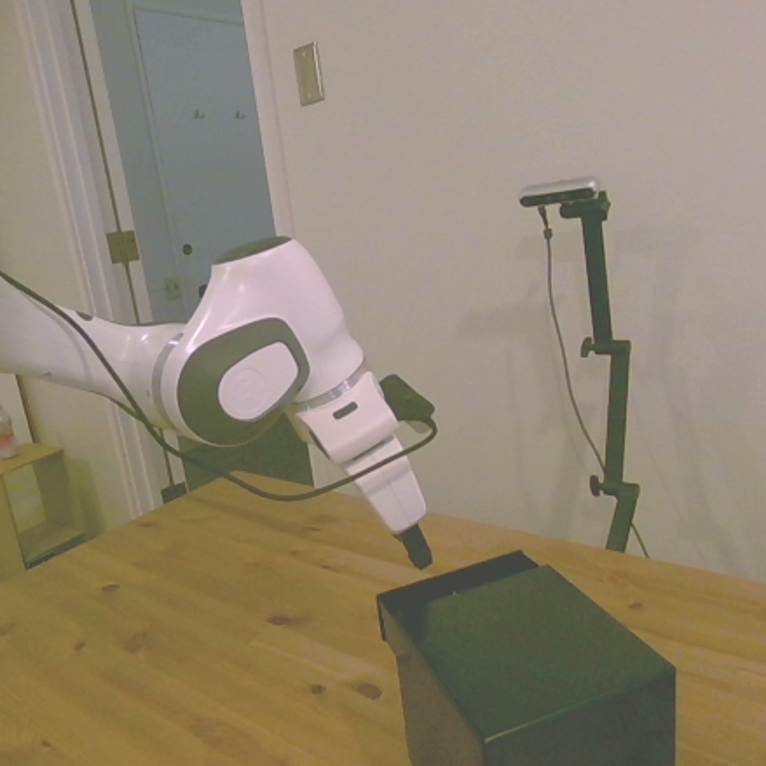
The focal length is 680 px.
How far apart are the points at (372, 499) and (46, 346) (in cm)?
28.5
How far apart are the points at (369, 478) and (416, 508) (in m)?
0.049
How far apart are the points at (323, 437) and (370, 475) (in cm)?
4.9
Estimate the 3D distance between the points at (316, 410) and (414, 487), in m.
0.104
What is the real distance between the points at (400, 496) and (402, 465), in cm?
2.6
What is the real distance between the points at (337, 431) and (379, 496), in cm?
6.2
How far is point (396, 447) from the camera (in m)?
0.556
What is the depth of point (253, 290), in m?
0.529
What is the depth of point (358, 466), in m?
0.554
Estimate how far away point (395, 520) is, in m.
0.564
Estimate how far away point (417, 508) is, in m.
0.566
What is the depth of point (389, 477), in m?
0.554
